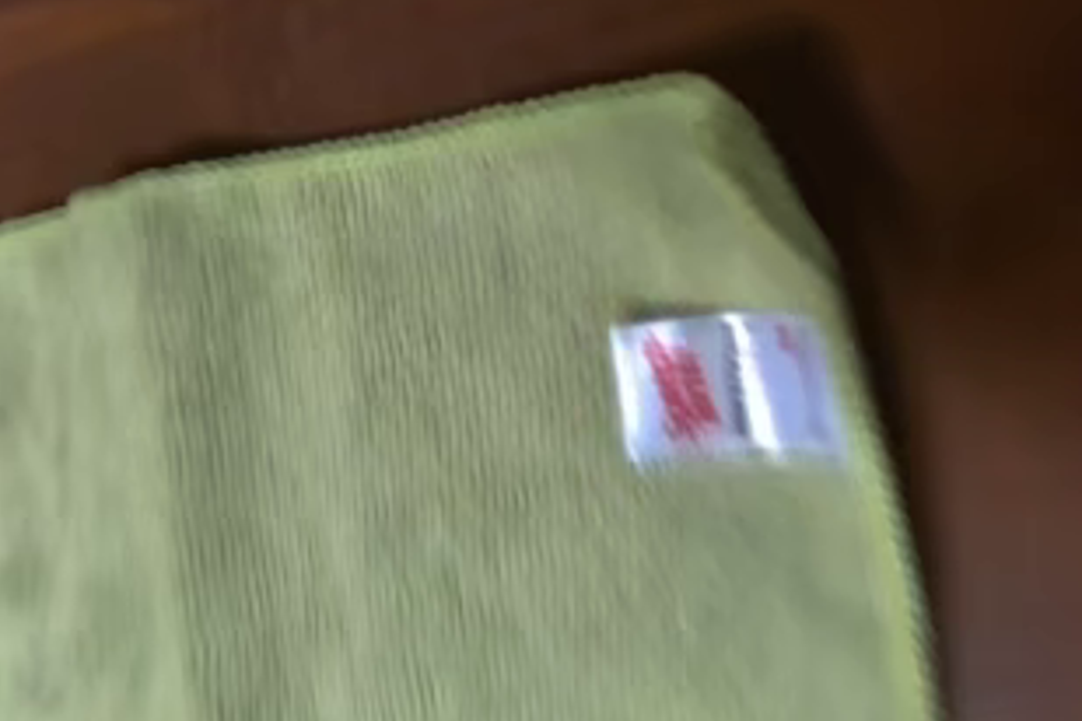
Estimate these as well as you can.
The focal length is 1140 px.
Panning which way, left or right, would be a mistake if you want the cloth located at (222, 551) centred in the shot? right
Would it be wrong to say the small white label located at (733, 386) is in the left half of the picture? yes
